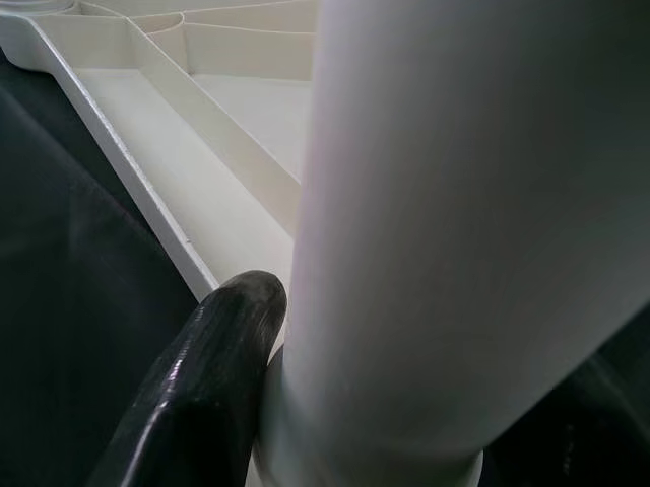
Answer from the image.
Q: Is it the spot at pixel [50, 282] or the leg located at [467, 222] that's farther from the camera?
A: The spot at pixel [50, 282].
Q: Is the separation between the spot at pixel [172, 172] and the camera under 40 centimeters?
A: Yes.
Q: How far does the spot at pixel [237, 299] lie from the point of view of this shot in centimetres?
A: Approx. 7.2 centimeters.
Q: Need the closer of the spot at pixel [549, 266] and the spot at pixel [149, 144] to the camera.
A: The spot at pixel [549, 266].
